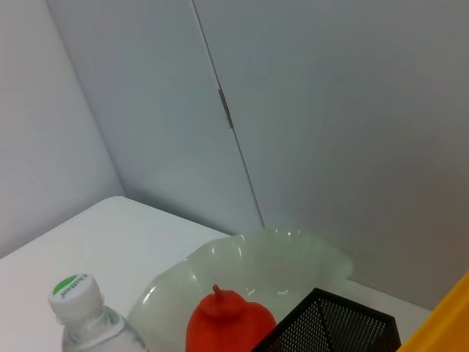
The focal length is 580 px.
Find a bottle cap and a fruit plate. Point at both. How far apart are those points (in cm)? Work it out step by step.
Bottle cap: at (75, 296), depth ≈ 39.0 cm
Fruit plate: at (274, 267), depth ≈ 62.1 cm
Difference in the image plane ≈ 13.7 cm
Depth difference = 62.1 - 39.0 = 23.1 cm
Distance = sqrt(difference in the image plane^2 + depth difference^2) = sqrt(13.7^2 + 23.1^2) = 26.9 cm
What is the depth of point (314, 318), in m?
0.44
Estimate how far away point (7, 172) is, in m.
0.89
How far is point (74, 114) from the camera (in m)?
0.95
